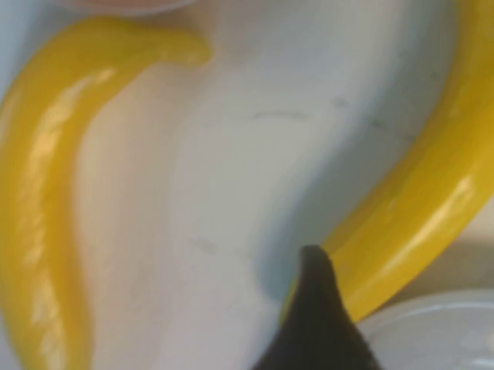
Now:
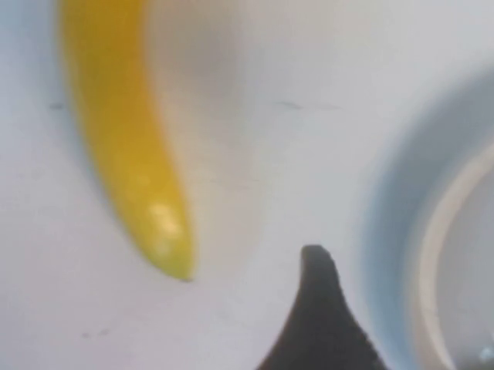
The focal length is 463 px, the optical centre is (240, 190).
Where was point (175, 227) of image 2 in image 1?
[58, 337]
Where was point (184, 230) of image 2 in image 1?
[67, 340]
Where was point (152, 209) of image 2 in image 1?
[35, 319]
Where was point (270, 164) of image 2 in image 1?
[160, 277]
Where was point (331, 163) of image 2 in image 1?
[218, 282]
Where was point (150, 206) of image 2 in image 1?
[33, 316]
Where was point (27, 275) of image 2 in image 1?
out of view
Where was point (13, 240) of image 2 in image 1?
out of view
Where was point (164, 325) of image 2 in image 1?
out of view
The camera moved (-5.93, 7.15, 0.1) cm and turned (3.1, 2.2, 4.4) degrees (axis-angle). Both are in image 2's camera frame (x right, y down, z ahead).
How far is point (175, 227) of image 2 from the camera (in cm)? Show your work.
Match in image 1: (58, 337)
Lens distortion: small
Without the rotation = (58, 337) rotated by (-3.1, -2.2, -4.4) degrees = (47, 382)
Disparity in y = 382 - 227 = 155 px
Pixels from centre = 382 - 190 = 192 px
Depth = (focal length · move down - pixels from centre · move ahead) / disparity = (463 · 7.15 - 192 · 0.1) / 155 = (3310.45 - 19.2) / 155 = 3291.25 / 155 = 21.2 cm
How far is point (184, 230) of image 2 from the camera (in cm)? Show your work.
Match in image 1: (67, 340)
Lens distortion: small
Without the rotation = (67, 340) rotated by (-3.1, -2.2, -4.4) degrees = (56, 385)
Disparity in y = 385 - 230 = 155 px
Pixels from centre = 385 - 190 = 195 px
Depth = (focal length · move down - pixels from centre · move ahead) / disparity = (463 · 7.15 - 195 · 0.1) / 155 = (3310.45 - 19.5) / 155 = 3290.95 / 155 = 21.2 cm
